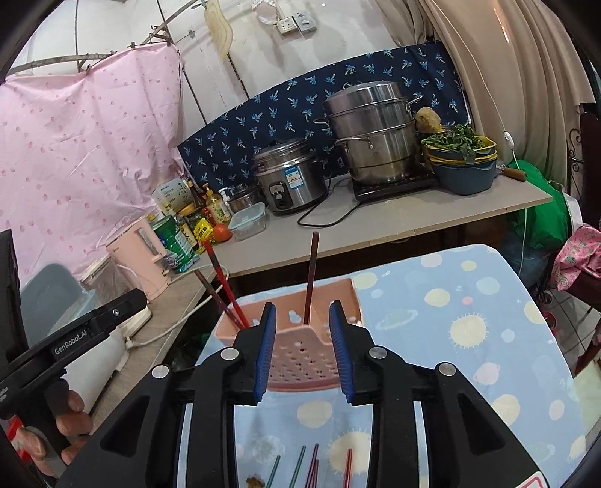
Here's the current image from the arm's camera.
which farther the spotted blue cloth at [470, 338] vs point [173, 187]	point [173, 187]
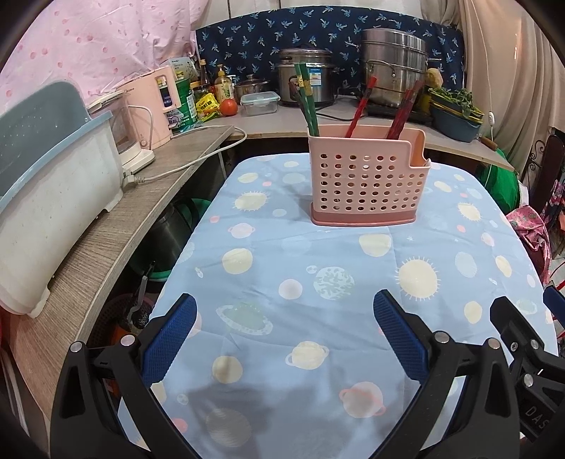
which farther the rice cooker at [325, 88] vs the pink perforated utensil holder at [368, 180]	the rice cooker
